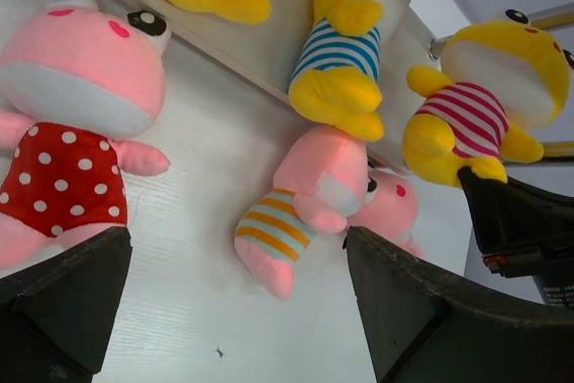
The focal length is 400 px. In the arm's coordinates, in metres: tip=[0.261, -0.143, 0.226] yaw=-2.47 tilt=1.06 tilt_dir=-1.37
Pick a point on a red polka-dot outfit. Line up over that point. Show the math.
Red polka-dot outfit: pixel (63, 185)
Spot straight below the gripper: (106, 217)
Error right in the picture ~ -0.026 m
Error up in the picture ~ 0.022 m
Picture right, in the arm's axes = (cos(yaw), sin(yaw)) = (cos(-2.47), sin(-2.47)) = (-0.783, -0.622)
Picture up, in the arm's axes = (-sin(yaw), cos(yaw)) = (0.622, -0.783)
Move = error right * picture right + error up * picture up = -0.026 * (-0.783, -0.622) + 0.022 * (0.622, -0.783) = (0.034, -0.001) m
Goal = tip + move = (0.261, -0.143) + (0.034, -0.001) = (0.295, -0.144) m
Length of the move = sqrt(0.034**2 + (-0.001)**2) = 0.034 m
Lined up to begin with (within 0.02 m)? 0.034 >= 0.02, so no
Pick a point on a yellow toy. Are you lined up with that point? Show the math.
Yellow toy: pixel (500, 87)
Spot straight below the gripper: (106, 217)
Error right in the picture ~ 0.308 m
Error up in the picture ~ 0.108 m
Picture right, in the arm's axes = (cos(yaw), sin(yaw)) = (cos(-2.47), sin(-2.47)) = (-0.783, -0.622)
Picture up, in the arm's axes = (-sin(yaw), cos(yaw)) = (0.622, -0.783)
Move = error right * picture right + error up * picture up = 0.308 * (-0.783, -0.622) + 0.108 * (0.622, -0.783) = (-0.174, -0.276) m
Goal = tip + move = (0.261, -0.143) + (-0.174, -0.276) = (0.087, -0.419) m
Length of the move = sqrt((-0.174)**2 + (-0.276)**2) = 0.326 m
Lined up (within 0.02 m)? 0.326 >= 0.02, so no
